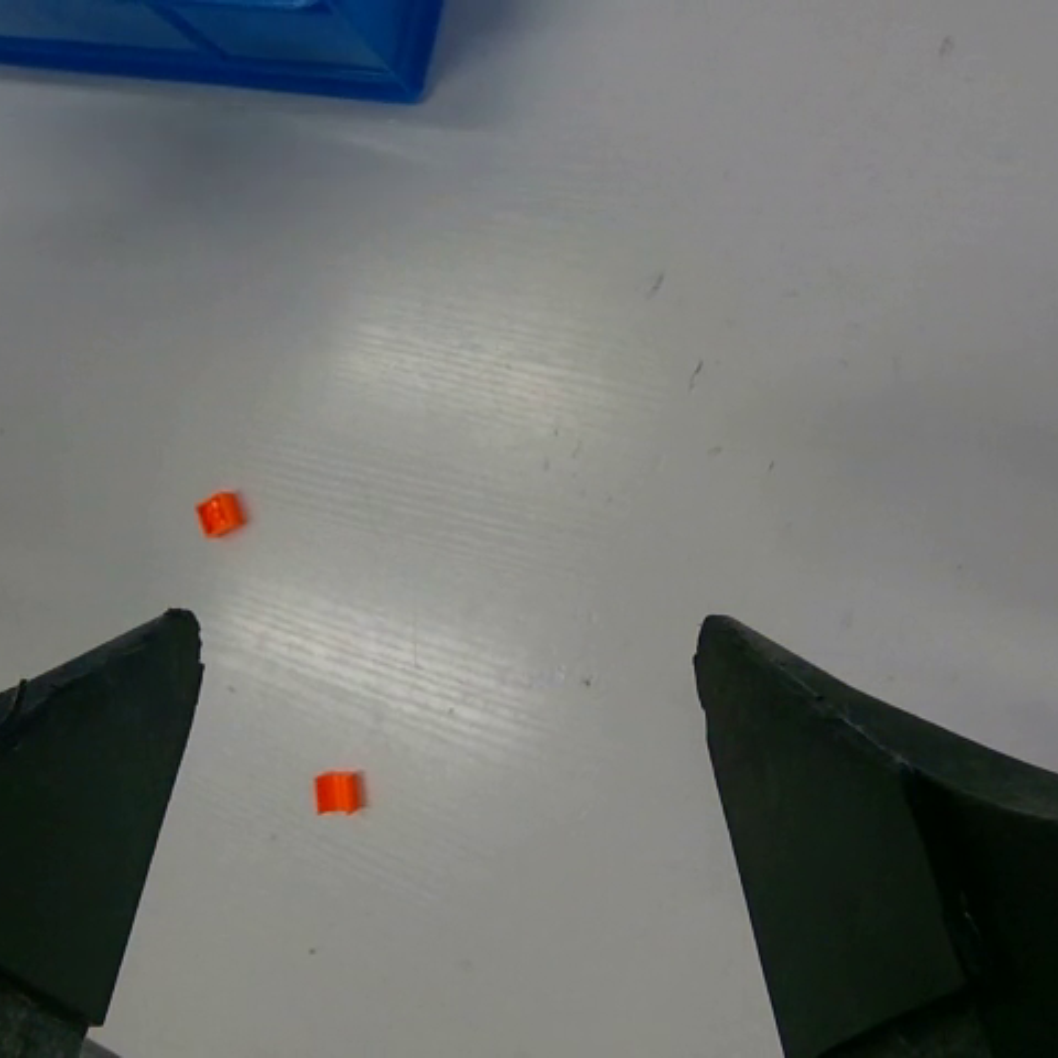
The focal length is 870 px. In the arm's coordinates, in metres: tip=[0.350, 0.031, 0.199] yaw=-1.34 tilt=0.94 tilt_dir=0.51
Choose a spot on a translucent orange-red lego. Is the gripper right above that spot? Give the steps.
Translucent orange-red lego: pixel (338, 787)
Going straight down, the gripper lands at: (646, 577)
Offset right in the image ≈ -0.129 m
Offset up in the image ≈ -0.091 m
Image right, in the arm's axes = (cos(yaw), sin(yaw)) = (cos(-1.34), sin(-1.34)) = (0.229, -0.973)
Image up, in the arm's axes = (-sin(yaw), cos(yaw)) = (0.973, 0.229)
Move = offset right * image right + offset up * image up = -0.129 * (0.229, -0.973) + (-0.091) * (0.973, 0.229) = (-0.118, 0.105) m
Goal = tip + move = (0.350, 0.031) + (-0.118, 0.105) = (0.232, 0.136) m
Distance to move = sqrt((-0.118)^2 + 0.105^2) = 0.158 m
Lined up (within 0.02 m)? 0.158 >= 0.02, so no
